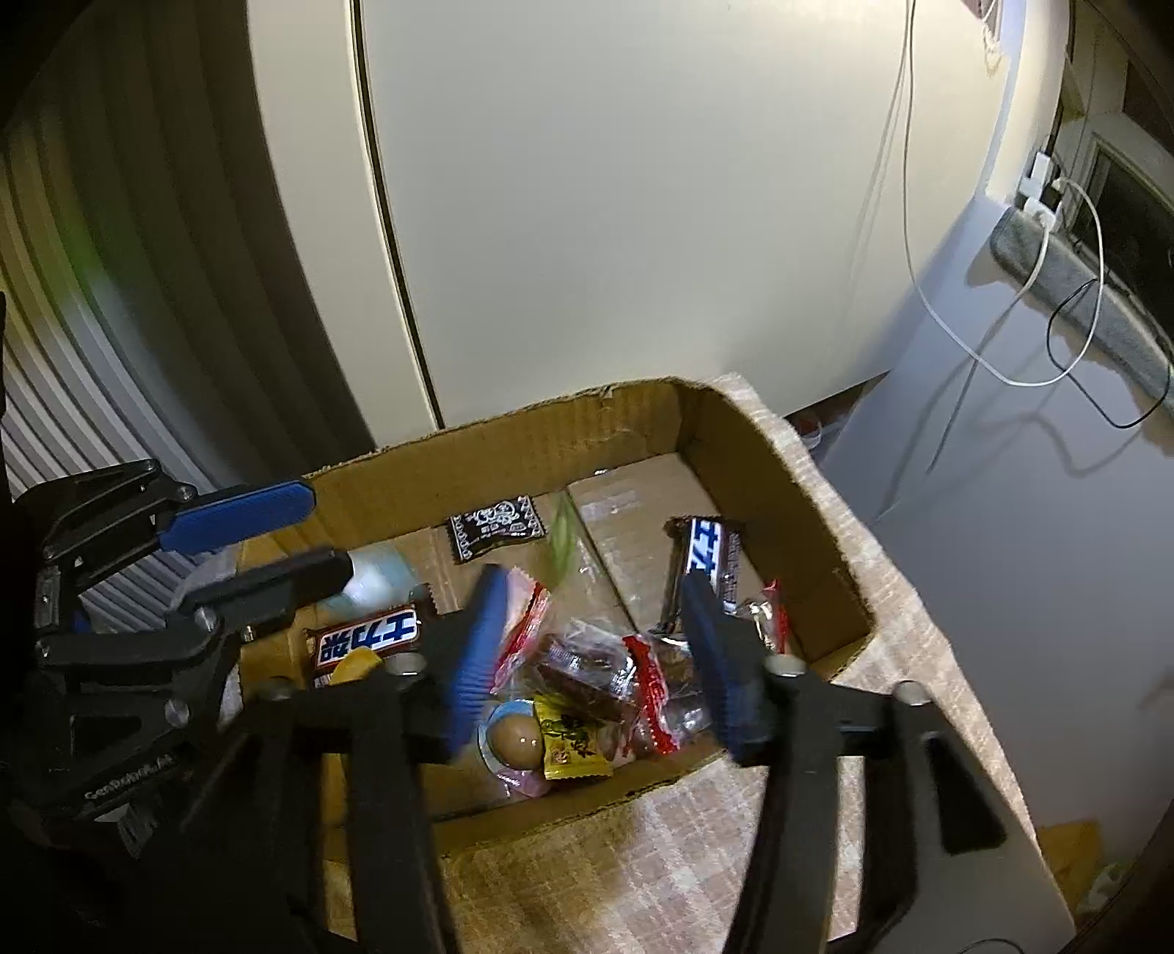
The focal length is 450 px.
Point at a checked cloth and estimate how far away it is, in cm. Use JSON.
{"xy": [698, 830], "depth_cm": 15.4}
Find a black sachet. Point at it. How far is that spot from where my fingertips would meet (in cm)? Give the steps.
Where the fingertips would meet: pixel (593, 588), depth: about 12.9 cm
Black sachet: pixel (500, 525), depth: about 23.7 cm
Ahead = object depth - fingertip depth = 23.7 - 12.9 = 10.8 cm
Right of the fingertips: about -4.9 cm
Down from the fingertips: about -0.3 cm
Total distance = sqrt(ahead^2 + right^2 + down^2) = sqrt(10.8^2 + (-4.9)^2 + (-0.3)^2) = 11.9 cm
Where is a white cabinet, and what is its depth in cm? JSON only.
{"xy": [624, 221], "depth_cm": 21.7}
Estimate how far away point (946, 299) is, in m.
0.44
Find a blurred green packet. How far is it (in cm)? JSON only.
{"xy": [562, 533], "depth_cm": 24.5}
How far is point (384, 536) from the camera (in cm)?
23.2
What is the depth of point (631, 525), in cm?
24.6
